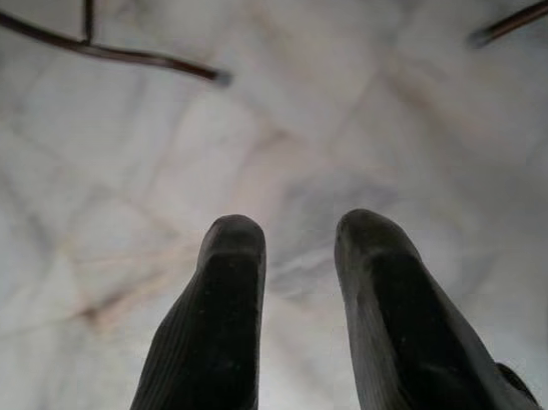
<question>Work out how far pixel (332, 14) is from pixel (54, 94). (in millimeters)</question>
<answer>Approximately 548 millimeters</answer>
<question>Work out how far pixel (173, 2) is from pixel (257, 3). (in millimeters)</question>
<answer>Approximately 163 millimeters</answer>
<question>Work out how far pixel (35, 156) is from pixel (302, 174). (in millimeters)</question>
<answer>Approximately 525 millimeters</answer>
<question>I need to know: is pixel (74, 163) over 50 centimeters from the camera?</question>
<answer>Yep</answer>
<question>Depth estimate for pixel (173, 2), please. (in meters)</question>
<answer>Approximately 0.779 meters</answer>
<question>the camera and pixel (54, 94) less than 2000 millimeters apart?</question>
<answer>Yep</answer>
